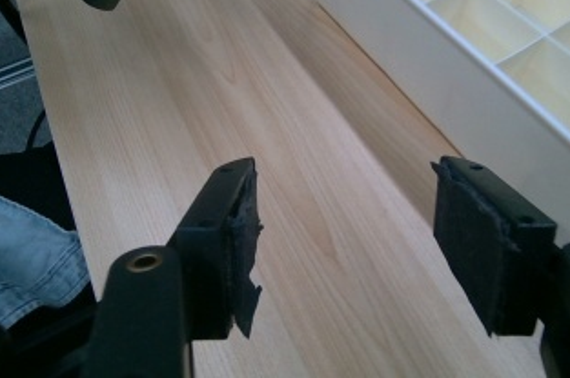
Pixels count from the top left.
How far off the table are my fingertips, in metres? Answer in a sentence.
The drop is 0.111 meters.
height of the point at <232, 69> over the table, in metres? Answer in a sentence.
It's 0.000 meters up.
